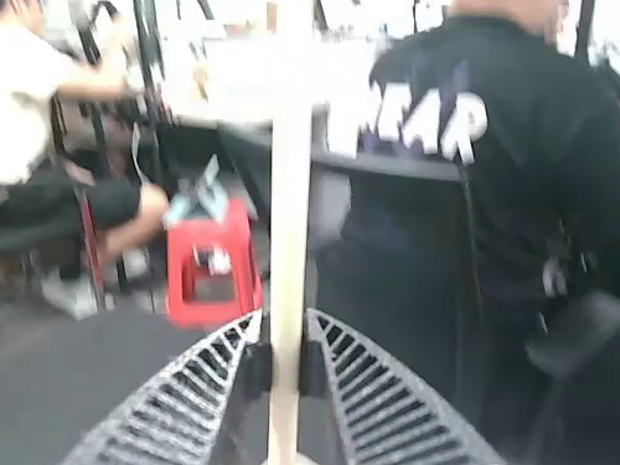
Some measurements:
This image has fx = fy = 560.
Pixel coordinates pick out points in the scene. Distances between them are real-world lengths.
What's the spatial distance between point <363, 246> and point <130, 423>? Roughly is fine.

65 centimeters or so.

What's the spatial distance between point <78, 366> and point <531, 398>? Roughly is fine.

56 centimeters or so.

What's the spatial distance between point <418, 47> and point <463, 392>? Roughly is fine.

44 centimeters or so.

